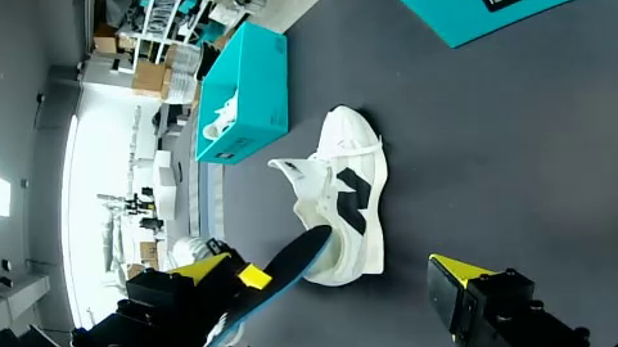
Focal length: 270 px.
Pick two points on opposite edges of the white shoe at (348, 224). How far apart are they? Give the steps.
Physical span ≈ 23.1 cm
Edge pixels: (319, 137), (364, 272)
Apparent span = √((364 - 319)² + (272 - 137)²) = 142 px
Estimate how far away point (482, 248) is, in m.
0.292
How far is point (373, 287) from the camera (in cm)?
41.4
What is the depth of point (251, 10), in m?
2.881
